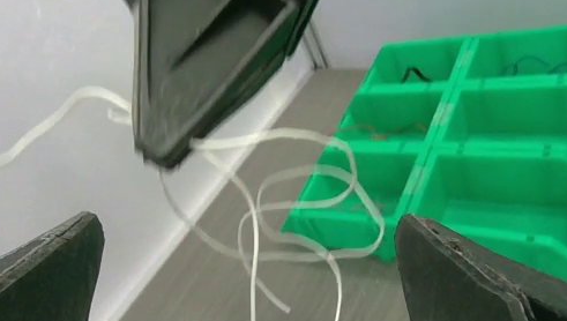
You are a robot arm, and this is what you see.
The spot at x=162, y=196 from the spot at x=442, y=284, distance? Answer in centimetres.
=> 70.9
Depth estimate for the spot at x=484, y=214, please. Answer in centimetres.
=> 60.0
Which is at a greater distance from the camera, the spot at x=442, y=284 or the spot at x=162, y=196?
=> spot at x=162, y=196
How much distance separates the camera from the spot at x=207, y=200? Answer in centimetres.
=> 83.3
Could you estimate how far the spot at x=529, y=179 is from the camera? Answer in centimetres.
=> 55.8
